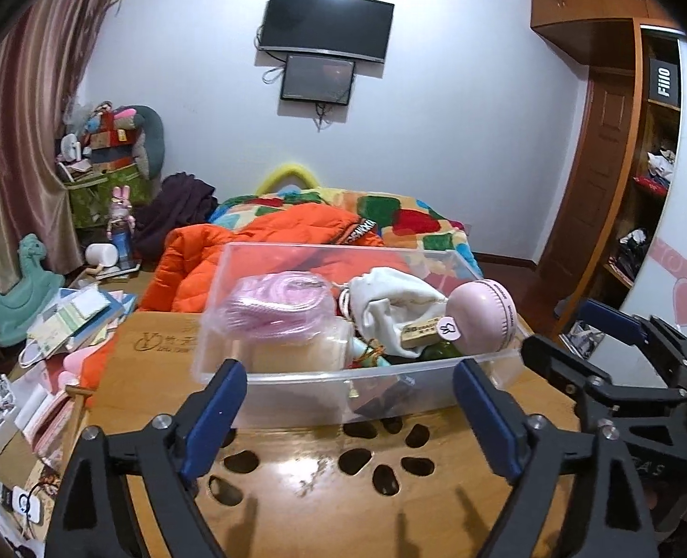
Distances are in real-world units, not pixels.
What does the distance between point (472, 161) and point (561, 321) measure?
1.23 metres

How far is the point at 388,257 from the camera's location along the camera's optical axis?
12.10 inches

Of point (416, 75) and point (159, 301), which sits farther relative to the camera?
point (416, 75)

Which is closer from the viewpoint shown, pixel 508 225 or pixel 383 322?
pixel 383 322

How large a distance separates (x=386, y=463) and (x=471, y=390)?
134 millimetres

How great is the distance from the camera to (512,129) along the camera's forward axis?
5.374 feet

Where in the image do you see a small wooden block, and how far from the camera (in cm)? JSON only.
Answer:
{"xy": [420, 335], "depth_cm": 22.2}

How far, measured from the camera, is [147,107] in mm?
1224

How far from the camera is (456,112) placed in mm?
1573

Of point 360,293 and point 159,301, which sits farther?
point 159,301

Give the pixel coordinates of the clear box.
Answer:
(350, 384)

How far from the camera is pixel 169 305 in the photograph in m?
0.43

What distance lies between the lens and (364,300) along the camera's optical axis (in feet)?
0.83

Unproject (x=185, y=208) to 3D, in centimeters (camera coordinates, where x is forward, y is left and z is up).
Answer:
(87.8, 55.5, 24.9)

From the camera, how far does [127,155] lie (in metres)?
1.25

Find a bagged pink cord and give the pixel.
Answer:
(275, 305)

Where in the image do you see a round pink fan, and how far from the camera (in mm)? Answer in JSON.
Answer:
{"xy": [486, 316], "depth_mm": 187}

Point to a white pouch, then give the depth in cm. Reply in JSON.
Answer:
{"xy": [388, 300], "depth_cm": 24.1}

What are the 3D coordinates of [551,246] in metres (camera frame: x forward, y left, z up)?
(2.023, -1.812, 0.297)

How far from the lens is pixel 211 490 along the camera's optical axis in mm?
142

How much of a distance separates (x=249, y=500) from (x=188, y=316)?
0.20 meters

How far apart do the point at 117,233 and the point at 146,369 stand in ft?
3.01
